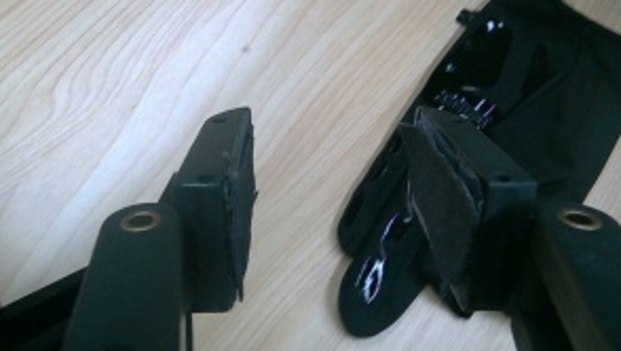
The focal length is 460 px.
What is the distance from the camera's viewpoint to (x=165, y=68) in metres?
0.222

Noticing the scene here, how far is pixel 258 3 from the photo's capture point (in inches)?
9.50

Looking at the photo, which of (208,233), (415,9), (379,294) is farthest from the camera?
(415,9)

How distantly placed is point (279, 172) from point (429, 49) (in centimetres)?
11.0

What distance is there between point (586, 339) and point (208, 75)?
0.655 feet

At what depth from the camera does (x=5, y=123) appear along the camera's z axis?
202 millimetres

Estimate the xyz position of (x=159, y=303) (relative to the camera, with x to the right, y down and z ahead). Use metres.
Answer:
(-0.019, 0.016, 0.059)

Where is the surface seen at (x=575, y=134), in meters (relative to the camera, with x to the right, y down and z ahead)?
(0.133, -0.021, 0.231)

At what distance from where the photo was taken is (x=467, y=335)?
0.680 ft

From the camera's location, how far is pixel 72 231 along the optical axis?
0.193 m

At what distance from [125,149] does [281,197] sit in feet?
0.245

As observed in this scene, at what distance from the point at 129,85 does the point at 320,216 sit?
0.361 ft

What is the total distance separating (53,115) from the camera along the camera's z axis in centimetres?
20.6

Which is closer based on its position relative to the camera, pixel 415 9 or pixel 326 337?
pixel 326 337

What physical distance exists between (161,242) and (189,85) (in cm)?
16.4

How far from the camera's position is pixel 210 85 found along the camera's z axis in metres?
0.223

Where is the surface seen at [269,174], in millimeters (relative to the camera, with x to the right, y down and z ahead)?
(-19, -1, 214)

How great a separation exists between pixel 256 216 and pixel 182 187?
130 mm

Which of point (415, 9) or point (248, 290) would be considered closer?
point (248, 290)

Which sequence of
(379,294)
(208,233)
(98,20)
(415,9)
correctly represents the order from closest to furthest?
(208,233)
(379,294)
(98,20)
(415,9)

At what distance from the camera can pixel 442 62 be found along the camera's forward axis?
0.238 meters

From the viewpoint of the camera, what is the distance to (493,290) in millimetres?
84

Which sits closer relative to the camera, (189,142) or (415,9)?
(189,142)
